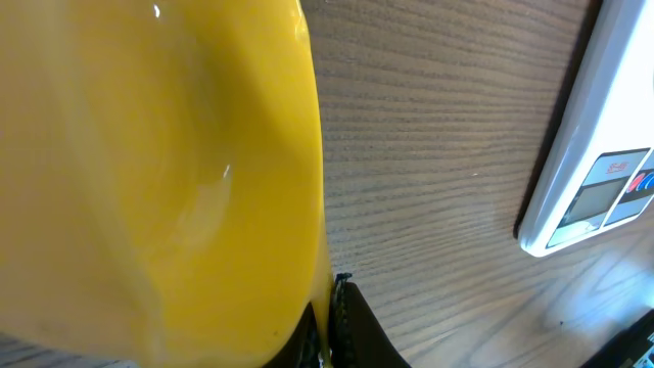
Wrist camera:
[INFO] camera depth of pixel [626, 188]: 19.9 centimetres
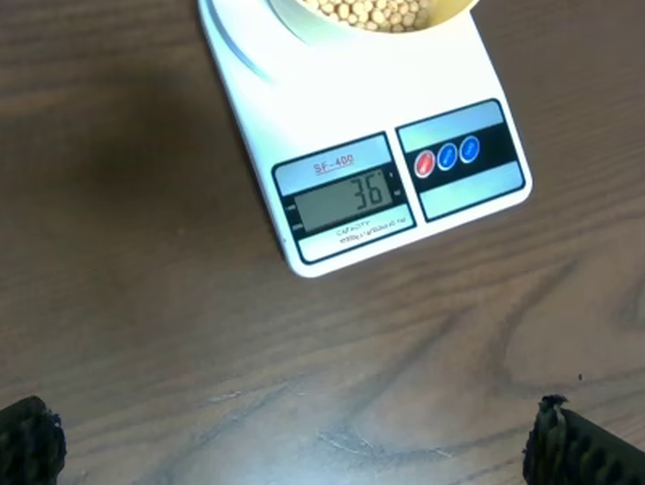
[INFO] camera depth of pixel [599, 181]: 33.5 centimetres
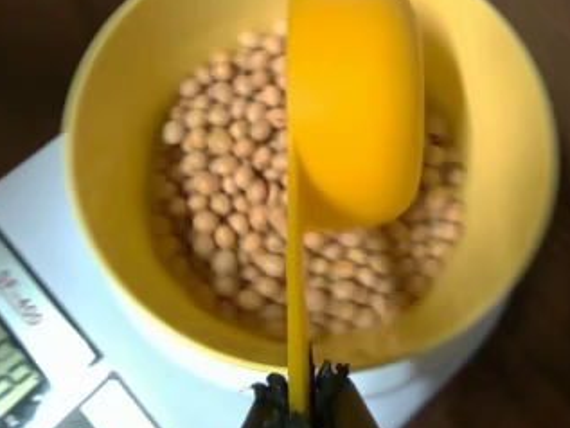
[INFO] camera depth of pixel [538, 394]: 20.2 centimetres
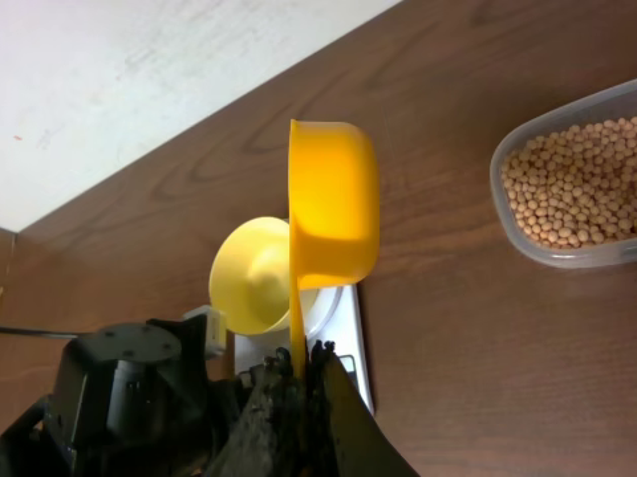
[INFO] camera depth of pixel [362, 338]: 42.6 centimetres
